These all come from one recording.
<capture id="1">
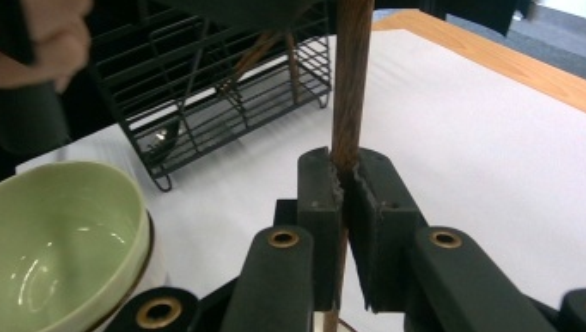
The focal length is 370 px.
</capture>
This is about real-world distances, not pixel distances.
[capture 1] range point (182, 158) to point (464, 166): 25.6 centimeters
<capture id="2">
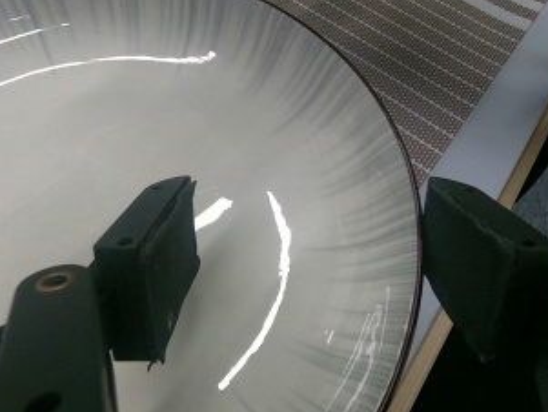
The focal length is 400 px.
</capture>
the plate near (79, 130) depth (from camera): 17.4 centimeters
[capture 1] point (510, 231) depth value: 27.6 centimeters
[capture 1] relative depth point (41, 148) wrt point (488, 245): -12.0 centimeters
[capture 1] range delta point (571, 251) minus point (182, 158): -9.4 centimeters
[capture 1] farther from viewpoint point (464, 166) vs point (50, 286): point (464, 166)
